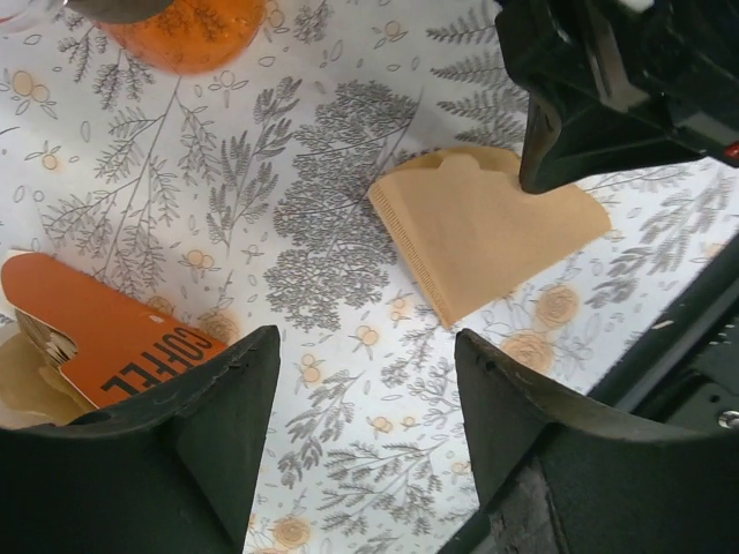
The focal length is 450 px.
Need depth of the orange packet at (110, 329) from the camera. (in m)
0.224 m.
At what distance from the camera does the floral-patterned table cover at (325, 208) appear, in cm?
27.0 cm.
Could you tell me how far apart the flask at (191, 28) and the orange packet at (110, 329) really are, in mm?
164 mm.
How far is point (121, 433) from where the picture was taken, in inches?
2.4 in.
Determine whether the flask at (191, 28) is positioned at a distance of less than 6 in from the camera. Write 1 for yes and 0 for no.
0
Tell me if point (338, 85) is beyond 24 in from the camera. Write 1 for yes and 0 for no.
0
